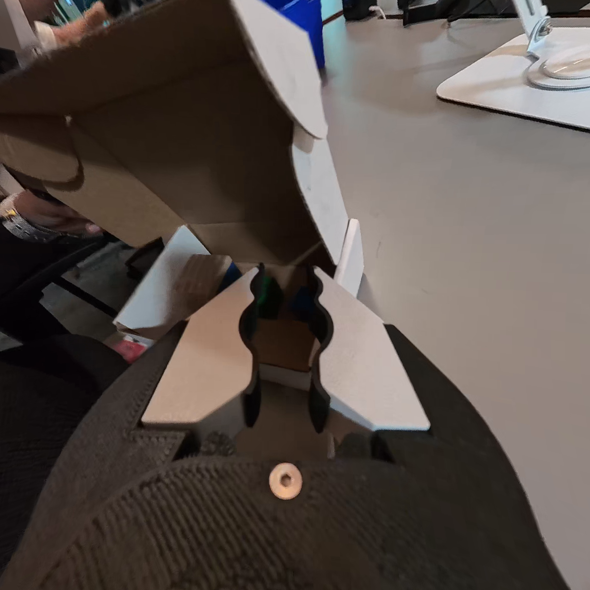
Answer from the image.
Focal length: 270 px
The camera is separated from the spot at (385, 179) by 279 mm.
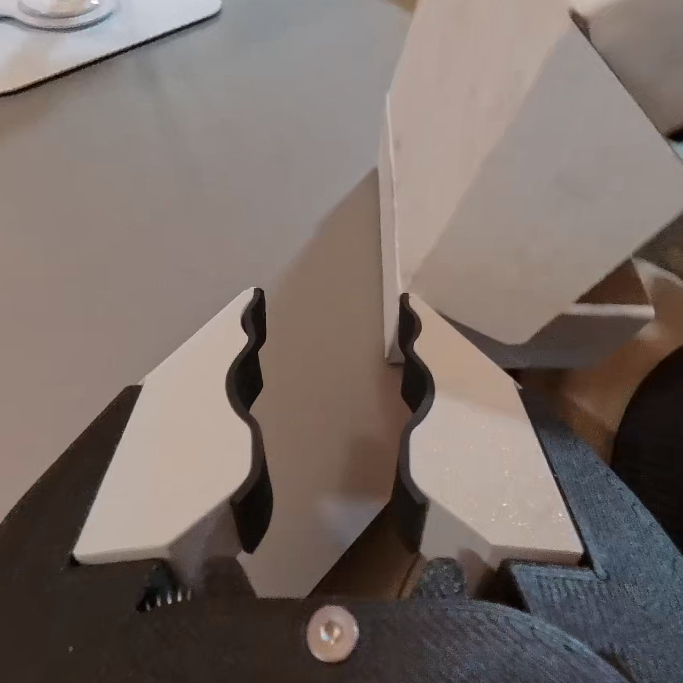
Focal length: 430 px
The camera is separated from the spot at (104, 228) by 252 mm.
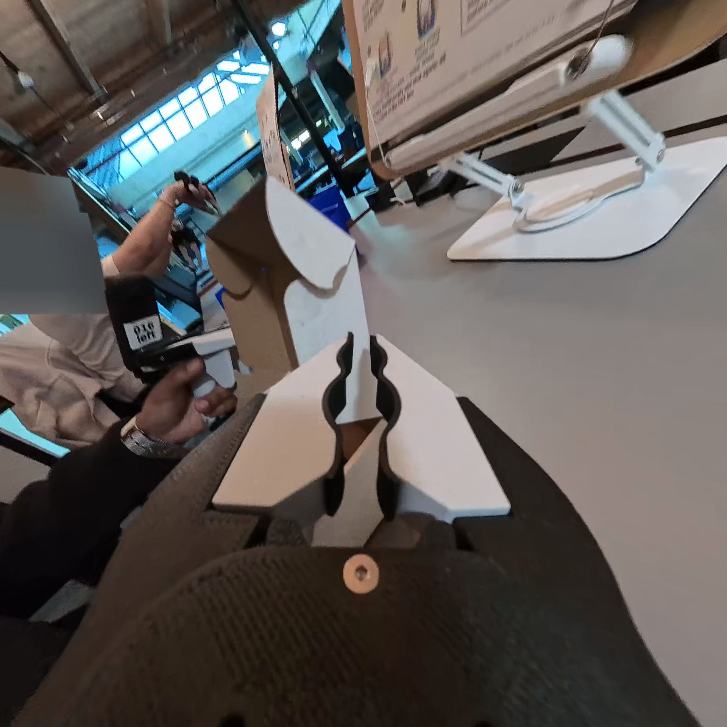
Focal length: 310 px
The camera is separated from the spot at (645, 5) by 151 mm.
